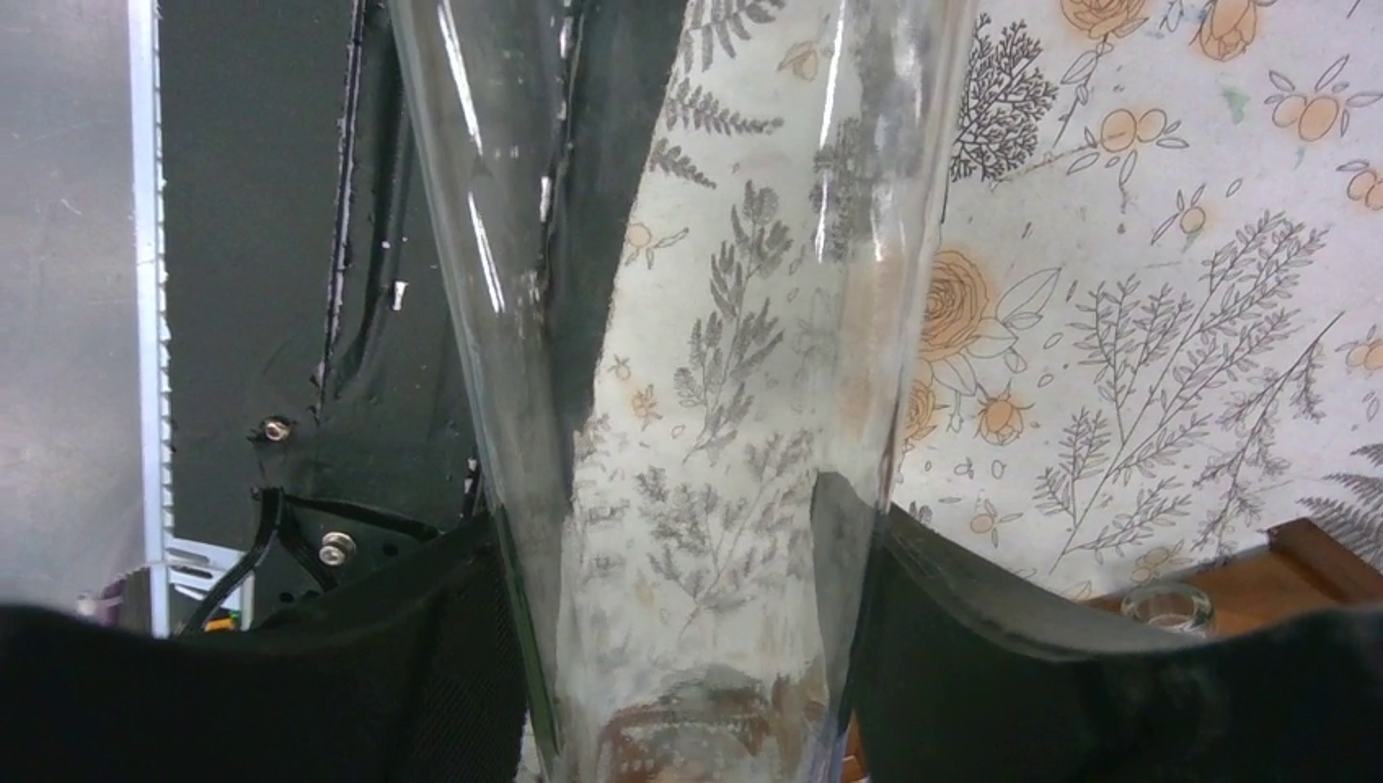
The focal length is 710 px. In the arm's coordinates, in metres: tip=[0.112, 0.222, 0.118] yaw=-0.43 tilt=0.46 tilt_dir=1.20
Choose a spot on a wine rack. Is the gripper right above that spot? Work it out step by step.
Wine rack: at (1289, 571)
Spot straight below the gripper: (707, 325)
Error right in the image ≈ 0.227 m
Error up in the image ≈ -0.097 m
Image right, in the arm's axes = (cos(yaw), sin(yaw)) = (cos(-0.43), sin(-0.43)) = (0.909, -0.417)
Image up, in the arm's axes = (-sin(yaw), cos(yaw)) = (0.417, 0.909)
Move = error right * image right + error up * image up = 0.227 * (0.909, -0.417) + (-0.097) * (0.417, 0.909) = (0.166, -0.183) m
Target = tip + move = (0.112, 0.222) + (0.166, -0.183) = (0.278, 0.039) m
Length of the move = sqrt(0.166^2 + (-0.183)^2) = 0.247 m
Lined up (within 0.02 m)? 0.247 >= 0.02, so no
